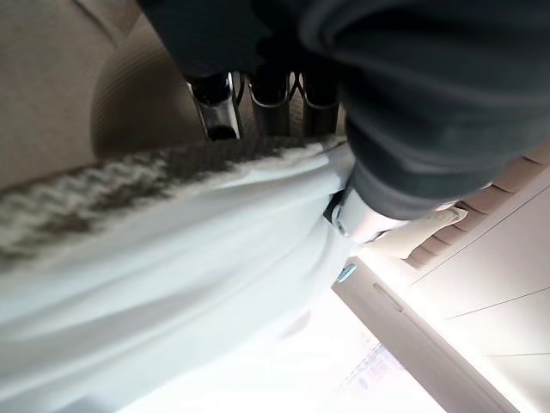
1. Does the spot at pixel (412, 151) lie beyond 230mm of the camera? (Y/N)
N
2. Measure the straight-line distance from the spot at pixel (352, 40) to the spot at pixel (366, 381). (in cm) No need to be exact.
214
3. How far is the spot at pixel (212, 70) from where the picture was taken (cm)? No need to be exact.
11
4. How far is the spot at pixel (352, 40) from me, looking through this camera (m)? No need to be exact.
0.07
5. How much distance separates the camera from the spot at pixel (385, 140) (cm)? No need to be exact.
9
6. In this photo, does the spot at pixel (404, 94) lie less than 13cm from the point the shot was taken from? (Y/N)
Y
